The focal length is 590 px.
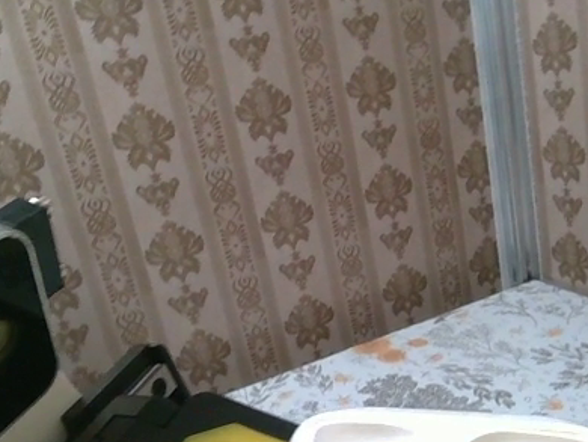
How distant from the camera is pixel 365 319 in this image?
78.5 cm

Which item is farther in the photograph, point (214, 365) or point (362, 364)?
point (214, 365)

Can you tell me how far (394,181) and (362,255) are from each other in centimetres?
10.5

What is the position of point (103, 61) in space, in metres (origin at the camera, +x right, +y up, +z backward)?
(-0.202, 0.168, -0.634)

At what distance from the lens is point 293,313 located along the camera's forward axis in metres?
0.75

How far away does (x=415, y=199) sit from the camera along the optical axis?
786 millimetres

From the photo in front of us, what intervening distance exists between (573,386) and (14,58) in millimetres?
630

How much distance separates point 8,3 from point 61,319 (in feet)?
1.08

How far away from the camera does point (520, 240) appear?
0.82m

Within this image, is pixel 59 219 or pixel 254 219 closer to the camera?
pixel 59 219

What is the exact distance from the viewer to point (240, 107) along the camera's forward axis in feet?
2.27

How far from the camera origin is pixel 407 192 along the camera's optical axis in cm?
78.0

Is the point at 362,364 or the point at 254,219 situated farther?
the point at 254,219

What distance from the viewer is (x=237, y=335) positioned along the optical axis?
726mm

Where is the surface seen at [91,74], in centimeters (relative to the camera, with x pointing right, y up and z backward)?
(-21.4, 15.3, -63.2)

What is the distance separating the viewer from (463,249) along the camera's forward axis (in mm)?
823

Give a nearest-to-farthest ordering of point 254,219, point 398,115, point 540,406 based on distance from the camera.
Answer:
point 540,406
point 254,219
point 398,115

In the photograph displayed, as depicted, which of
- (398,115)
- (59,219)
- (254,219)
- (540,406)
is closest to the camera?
(540,406)

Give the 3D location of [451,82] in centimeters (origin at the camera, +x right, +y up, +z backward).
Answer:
(20.7, 18.1, -78.0)

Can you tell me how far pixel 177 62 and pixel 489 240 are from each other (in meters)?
0.49

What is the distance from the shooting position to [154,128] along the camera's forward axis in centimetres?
66.1

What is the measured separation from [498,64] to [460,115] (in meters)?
0.08

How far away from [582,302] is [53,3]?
0.67m
